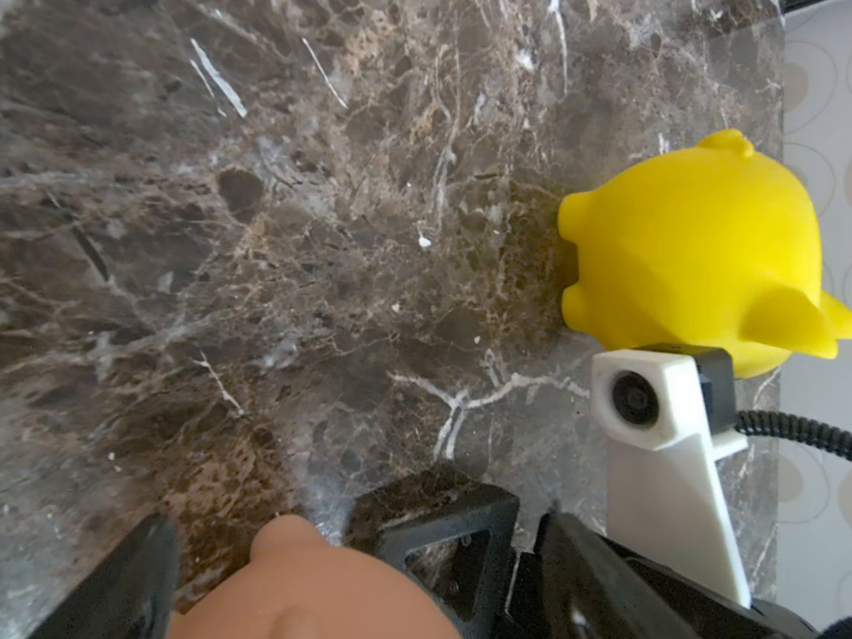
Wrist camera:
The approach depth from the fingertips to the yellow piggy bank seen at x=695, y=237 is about 0.13 metres.
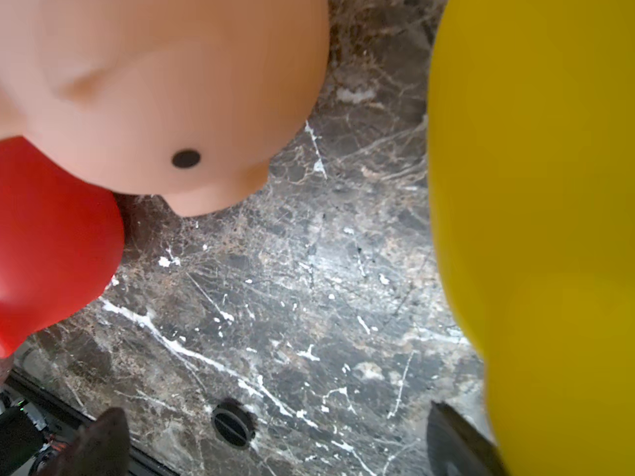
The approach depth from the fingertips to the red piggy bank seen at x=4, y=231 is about 0.07 metres.
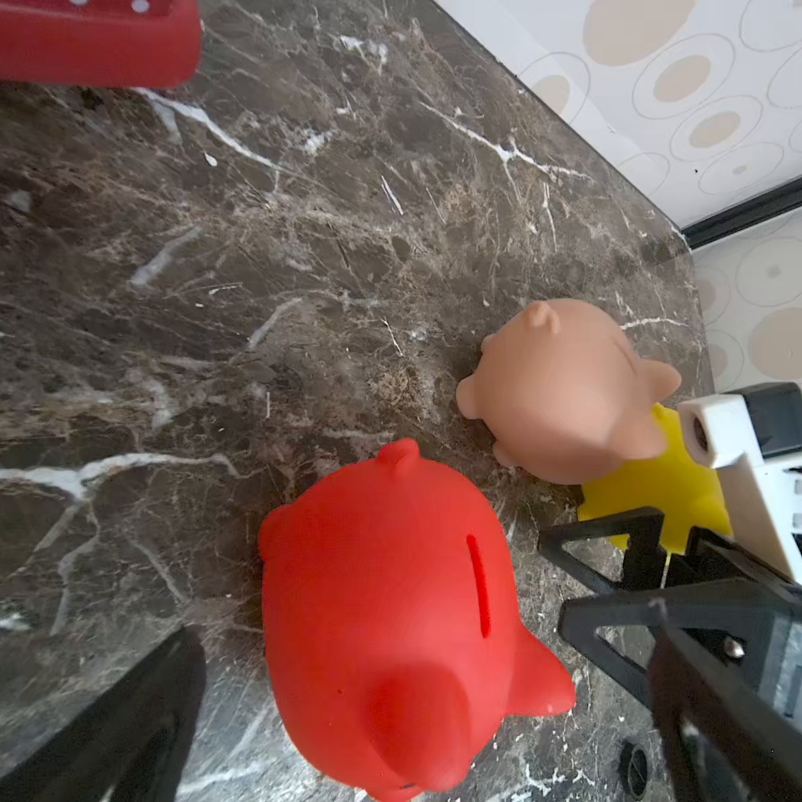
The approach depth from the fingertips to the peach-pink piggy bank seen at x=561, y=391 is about 0.18 metres.
